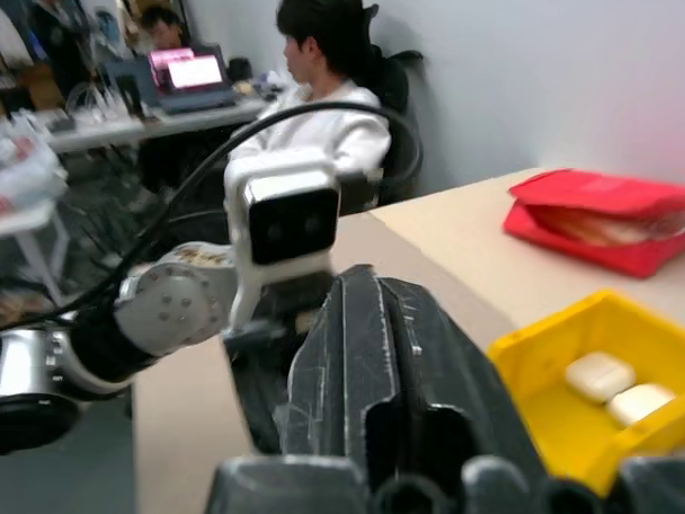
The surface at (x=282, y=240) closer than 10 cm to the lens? No.
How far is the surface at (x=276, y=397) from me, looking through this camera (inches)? About 6.8 in.
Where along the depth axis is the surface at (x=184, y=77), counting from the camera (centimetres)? About 172.3 cm.
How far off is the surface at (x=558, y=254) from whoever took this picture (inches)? About 23.4 in.
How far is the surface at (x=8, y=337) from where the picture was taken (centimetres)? About 31.2 cm.
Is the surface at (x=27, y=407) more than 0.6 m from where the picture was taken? No.
